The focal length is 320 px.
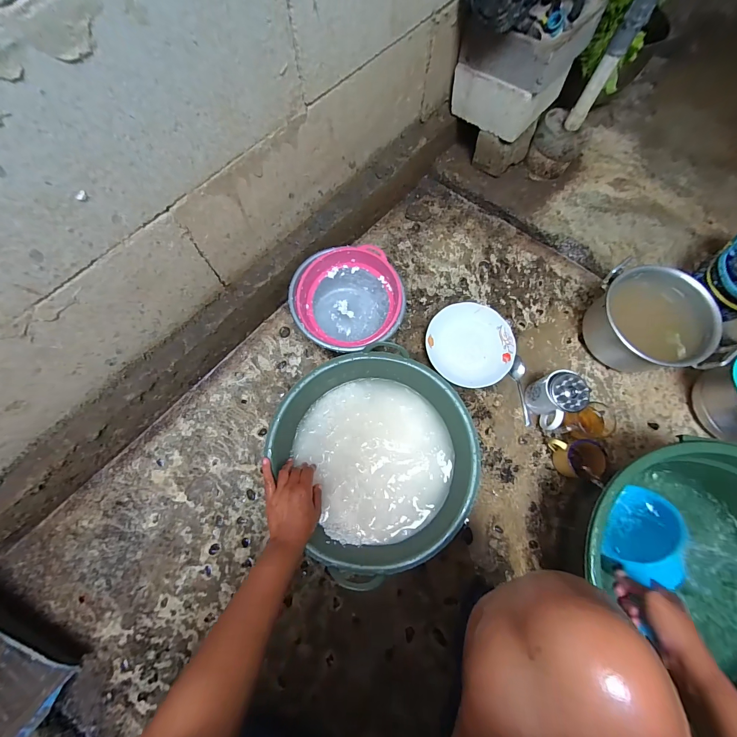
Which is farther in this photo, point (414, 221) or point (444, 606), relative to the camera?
point (414, 221)

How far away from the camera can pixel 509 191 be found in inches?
32.77

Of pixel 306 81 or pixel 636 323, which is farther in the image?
pixel 636 323

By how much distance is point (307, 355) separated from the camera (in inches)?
28.84

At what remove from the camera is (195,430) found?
67.4 centimetres

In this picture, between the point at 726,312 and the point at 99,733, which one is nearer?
the point at 99,733

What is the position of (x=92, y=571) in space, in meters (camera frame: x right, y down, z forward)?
(-0.509, 0.376, 0.593)

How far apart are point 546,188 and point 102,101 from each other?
0.914m

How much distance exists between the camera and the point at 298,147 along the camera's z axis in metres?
0.538

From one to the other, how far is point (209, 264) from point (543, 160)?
0.824 meters

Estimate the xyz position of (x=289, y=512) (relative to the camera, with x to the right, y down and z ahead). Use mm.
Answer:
(-122, 222, 495)

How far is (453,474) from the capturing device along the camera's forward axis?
58.2 centimetres

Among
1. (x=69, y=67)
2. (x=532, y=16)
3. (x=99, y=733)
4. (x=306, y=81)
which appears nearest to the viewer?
(x=69, y=67)

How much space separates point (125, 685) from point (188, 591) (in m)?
0.159

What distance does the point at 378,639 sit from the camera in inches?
23.04

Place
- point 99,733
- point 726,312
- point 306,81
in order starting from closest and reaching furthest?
point 306,81
point 99,733
point 726,312

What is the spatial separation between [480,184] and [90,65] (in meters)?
0.781

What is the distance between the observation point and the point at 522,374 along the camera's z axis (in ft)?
2.361

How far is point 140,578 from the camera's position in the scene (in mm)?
597

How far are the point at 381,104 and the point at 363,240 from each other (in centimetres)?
26.8

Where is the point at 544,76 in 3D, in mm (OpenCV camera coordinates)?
(342, -568, 623)

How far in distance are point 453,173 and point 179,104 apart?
2.209 feet

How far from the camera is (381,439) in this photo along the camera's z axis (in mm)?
616
